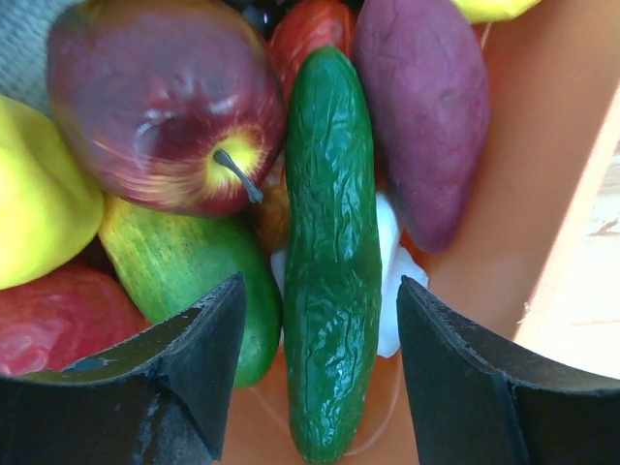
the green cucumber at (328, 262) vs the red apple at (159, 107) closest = The red apple.
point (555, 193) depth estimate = 137 mm.
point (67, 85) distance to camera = 122 mm.
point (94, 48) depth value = 120 mm.
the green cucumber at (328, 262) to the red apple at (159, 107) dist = 76 mm.
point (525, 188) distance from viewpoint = 152 mm.
